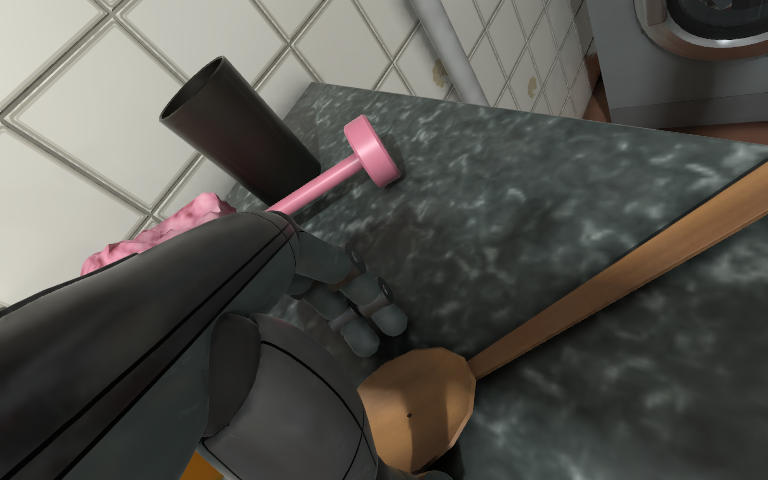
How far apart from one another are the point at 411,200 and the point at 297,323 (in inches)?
4.92

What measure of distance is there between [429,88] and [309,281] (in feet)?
2.237

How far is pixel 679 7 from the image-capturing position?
34.77 inches

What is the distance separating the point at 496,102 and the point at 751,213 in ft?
2.934

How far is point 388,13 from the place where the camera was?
679mm

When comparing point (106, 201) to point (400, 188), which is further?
point (106, 201)

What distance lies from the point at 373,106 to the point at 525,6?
0.852m

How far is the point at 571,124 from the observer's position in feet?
0.806

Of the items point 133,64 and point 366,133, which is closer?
point 366,133

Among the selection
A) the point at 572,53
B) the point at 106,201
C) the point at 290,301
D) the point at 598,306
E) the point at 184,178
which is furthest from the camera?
the point at 572,53

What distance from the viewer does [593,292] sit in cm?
17.0

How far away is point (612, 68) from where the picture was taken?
1097mm

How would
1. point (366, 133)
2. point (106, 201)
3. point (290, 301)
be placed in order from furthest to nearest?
point (106, 201)
point (290, 301)
point (366, 133)

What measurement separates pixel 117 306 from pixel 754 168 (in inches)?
9.46

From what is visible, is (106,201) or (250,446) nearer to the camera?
(250,446)

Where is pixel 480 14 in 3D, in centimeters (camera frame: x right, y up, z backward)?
(22.0, 51.4, -87.5)

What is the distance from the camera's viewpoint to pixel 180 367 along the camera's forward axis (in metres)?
0.068

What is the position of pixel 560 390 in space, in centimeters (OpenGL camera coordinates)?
(7.5, -6.4, -16.4)

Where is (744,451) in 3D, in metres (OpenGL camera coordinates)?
(0.117, -0.069, -0.125)

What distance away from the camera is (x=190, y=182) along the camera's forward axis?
480mm

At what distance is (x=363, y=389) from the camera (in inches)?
8.16

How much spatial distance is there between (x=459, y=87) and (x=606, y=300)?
727 mm

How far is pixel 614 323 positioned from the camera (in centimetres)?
16.7
